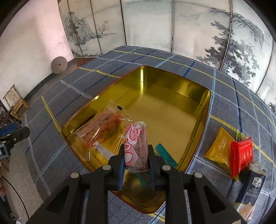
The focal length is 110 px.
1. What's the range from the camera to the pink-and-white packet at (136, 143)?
about 10.2cm
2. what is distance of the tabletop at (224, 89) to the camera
about 25.5cm
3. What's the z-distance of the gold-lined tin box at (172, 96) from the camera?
about 23.4cm
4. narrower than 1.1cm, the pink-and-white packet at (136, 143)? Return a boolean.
false
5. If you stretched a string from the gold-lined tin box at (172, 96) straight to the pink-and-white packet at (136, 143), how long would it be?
about 17.5cm
